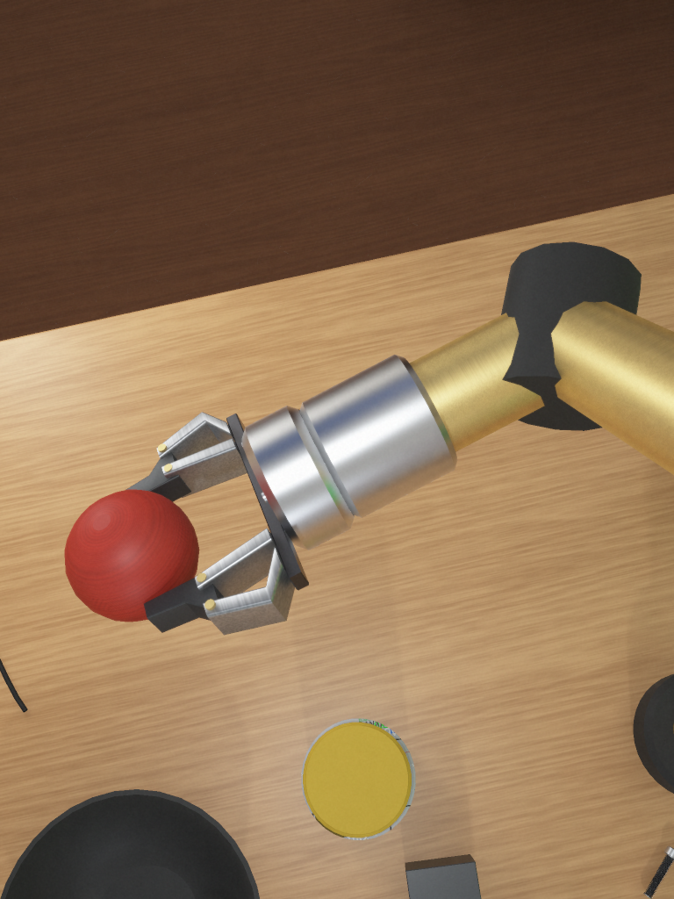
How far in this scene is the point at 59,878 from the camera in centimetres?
57.4

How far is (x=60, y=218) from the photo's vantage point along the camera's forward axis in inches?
71.71

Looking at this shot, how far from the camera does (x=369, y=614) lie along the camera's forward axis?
0.63m

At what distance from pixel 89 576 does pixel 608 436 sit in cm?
41.0

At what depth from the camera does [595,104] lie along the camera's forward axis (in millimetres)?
1830

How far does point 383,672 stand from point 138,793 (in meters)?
0.17

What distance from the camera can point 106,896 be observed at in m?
0.58

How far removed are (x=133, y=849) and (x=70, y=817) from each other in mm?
54

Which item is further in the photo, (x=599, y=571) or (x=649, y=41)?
(x=649, y=41)

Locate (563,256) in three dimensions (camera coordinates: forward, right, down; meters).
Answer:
(0.404, 0.100, -0.085)

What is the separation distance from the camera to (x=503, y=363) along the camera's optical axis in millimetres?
400

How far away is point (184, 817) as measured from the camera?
0.57 metres

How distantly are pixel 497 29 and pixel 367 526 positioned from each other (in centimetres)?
158.7

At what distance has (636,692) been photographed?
607mm

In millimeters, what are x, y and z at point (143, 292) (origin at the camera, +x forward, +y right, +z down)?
(1757, -372, -301)

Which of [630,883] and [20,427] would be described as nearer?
[630,883]

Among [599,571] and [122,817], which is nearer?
[122,817]

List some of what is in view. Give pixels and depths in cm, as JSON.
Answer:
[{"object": "jar", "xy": [358, 779], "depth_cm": 51.0}]
